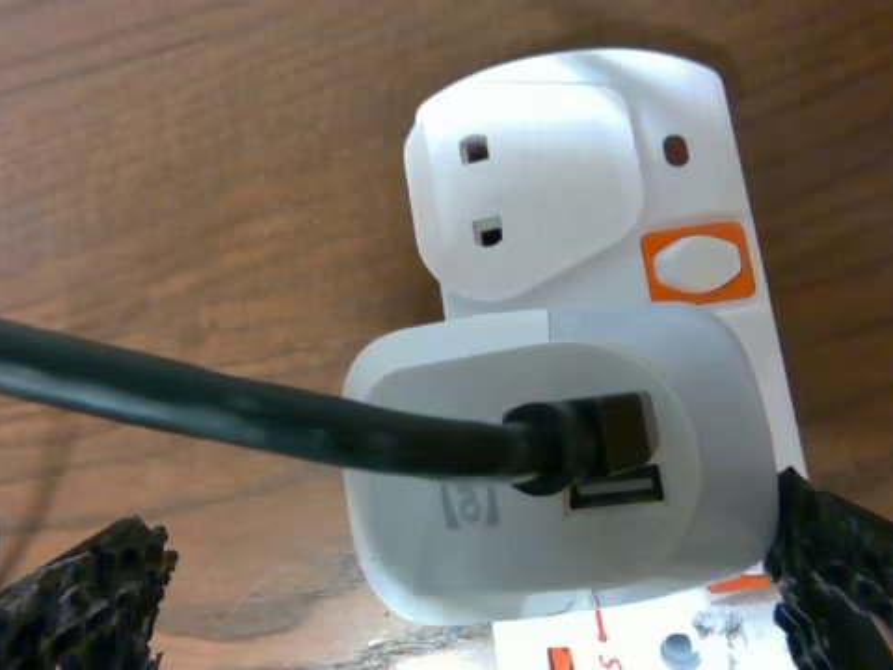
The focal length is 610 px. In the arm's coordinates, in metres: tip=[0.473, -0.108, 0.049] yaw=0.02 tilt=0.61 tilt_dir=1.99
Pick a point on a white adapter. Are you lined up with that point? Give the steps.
White adapter: at (585, 233)
Going straight down, the gripper lands at: (435, 553)
Error right in the image ≈ 0.023 m
Error up in the image ≈ 0.058 m
Image right, in the arm's axes = (cos(yaw), sin(yaw)) = (cos(0.02), sin(0.02)) = (1.000, 0.020)
Image up, in the arm's axes = (-sin(yaw), cos(yaw)) = (-0.020, 1.000)
Move = error right · image right + error up · image up = 0.023 · (1.000, 0.020) + 0.058 · (-0.020, 1.000) = (0.022, 0.058) m
New position = tip + move = (0.473, -0.108) + (0.022, 0.058) = (0.495, -0.050) m
Distance to move = √(0.022² + 0.058²) = 0.062 m
Lined up (within 0.02 m)? 0.062 ≥ 0.02, so no
